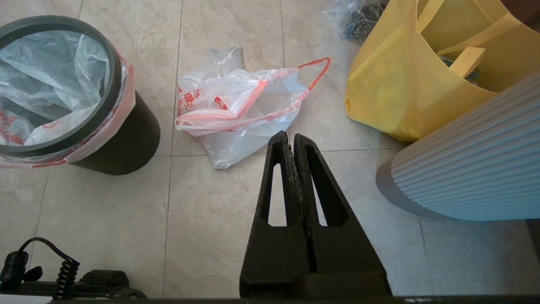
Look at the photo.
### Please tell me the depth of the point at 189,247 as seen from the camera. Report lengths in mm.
626

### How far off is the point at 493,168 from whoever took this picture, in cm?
34.9

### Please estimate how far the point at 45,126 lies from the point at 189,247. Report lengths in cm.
36.7

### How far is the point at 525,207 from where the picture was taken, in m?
0.358

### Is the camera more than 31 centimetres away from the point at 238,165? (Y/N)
Y.

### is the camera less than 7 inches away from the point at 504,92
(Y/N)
N.

